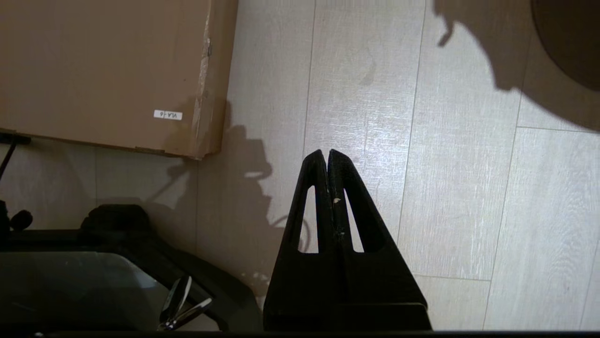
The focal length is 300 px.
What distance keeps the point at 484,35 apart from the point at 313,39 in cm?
31.5

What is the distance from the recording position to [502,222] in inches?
23.44

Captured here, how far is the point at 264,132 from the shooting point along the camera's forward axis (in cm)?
57.6

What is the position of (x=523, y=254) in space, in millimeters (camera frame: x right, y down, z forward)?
(450, 170, 603)

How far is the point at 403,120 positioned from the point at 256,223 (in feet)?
1.137

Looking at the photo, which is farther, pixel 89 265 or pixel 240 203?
pixel 240 203

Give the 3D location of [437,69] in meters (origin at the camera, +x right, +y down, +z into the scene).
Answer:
(0.252, -0.186, 0.555)

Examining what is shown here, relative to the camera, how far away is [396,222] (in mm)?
598

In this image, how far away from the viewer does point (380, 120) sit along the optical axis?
0.570 m

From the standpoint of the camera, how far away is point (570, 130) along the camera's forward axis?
0.573 meters

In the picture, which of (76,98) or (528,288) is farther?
(528,288)

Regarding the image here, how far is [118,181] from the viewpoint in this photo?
593 millimetres

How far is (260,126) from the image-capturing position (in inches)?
22.60

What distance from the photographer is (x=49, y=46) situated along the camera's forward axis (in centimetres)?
42.2

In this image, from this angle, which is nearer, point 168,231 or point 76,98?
point 76,98

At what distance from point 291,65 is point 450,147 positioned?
34.1 centimetres

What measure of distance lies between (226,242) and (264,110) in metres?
0.274

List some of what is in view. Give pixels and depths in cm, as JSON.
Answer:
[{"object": "box", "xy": [103, 71], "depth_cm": 42.2}]
